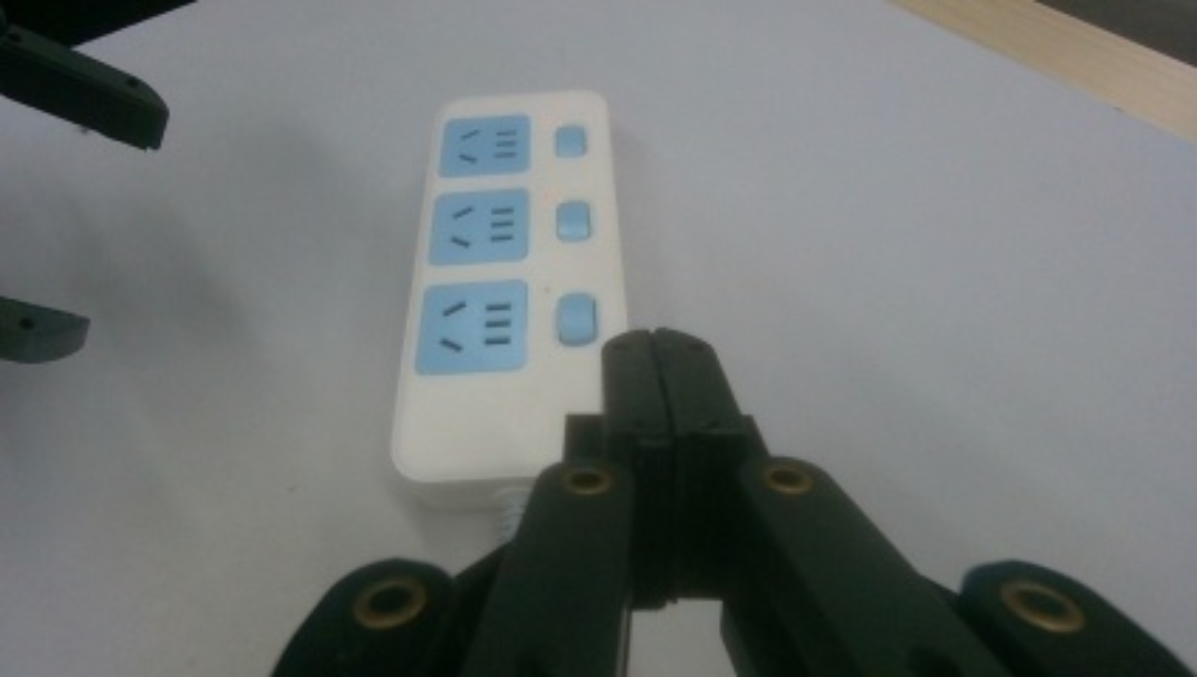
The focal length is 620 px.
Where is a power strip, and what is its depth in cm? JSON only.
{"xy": [518, 311], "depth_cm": 19.6}
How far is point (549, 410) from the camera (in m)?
0.177
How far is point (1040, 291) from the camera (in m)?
0.228
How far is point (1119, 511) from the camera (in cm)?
18.5
